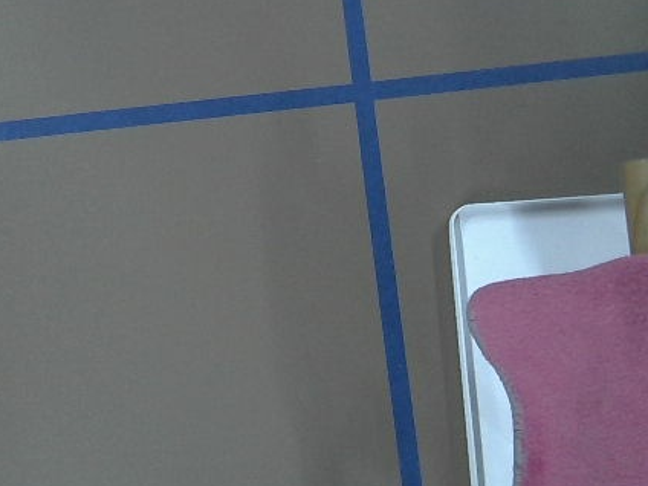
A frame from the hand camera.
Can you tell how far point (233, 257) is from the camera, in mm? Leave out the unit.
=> 362
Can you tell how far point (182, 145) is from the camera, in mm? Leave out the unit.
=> 363
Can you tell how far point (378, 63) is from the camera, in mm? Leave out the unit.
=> 371
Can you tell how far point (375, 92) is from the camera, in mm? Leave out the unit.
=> 370
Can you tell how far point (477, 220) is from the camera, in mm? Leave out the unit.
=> 369
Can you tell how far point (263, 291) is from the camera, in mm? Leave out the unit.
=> 362
